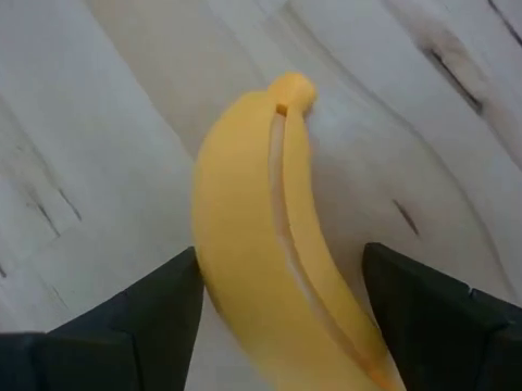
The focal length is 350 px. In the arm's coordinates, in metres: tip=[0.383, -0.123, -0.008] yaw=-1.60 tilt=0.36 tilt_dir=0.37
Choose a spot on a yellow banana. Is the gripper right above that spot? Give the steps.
Yellow banana: pixel (261, 239)
Going straight down, the gripper lands at: (285, 257)
Gap right in the image ≈ -0.005 m
Gap up in the image ≈ 0.009 m
Image right, in the arm's axes = (cos(yaw), sin(yaw)) = (cos(-1.60), sin(-1.60)) = (-0.029, -1.000)
Image up, in the arm's axes = (-sin(yaw), cos(yaw)) = (1.000, -0.029)
Move = gap right × image right + gap up × image up = -0.005 × (-0.029, -1.000) + 0.009 × (1.000, -0.029) = (0.009, 0.005) m
Target = tip + move = (0.383, -0.123) + (0.009, 0.005) = (0.392, -0.118) m
Distance to move = √(0.009² + 0.005²) = 0.010 m
Lined up (within 0.02 m)? 0.010 < 0.02, so yes
